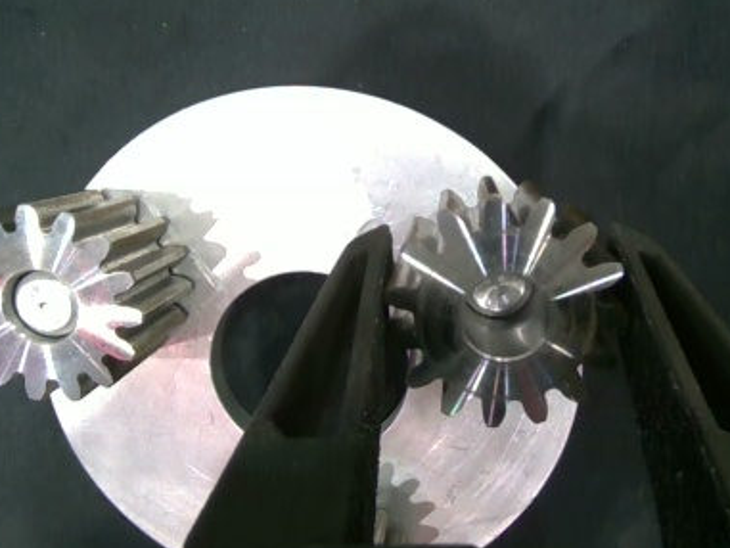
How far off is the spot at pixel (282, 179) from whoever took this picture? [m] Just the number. 0.147
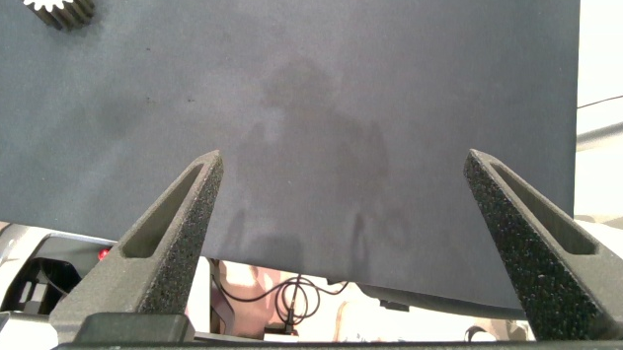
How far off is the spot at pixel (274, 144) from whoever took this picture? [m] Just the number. 0.281
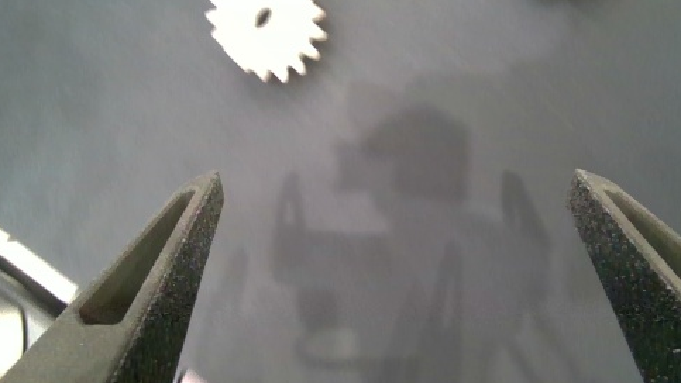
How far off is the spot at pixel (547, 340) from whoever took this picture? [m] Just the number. 0.212
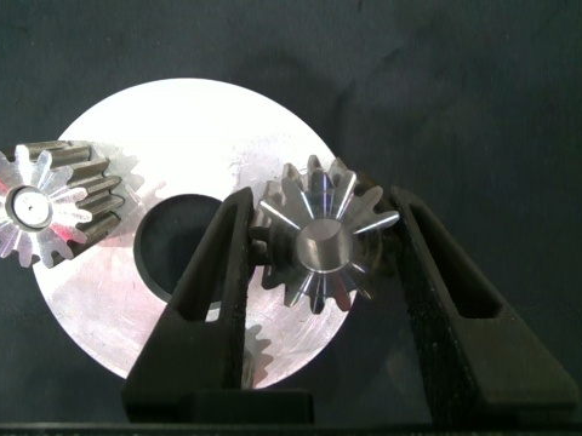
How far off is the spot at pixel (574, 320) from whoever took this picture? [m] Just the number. 0.178
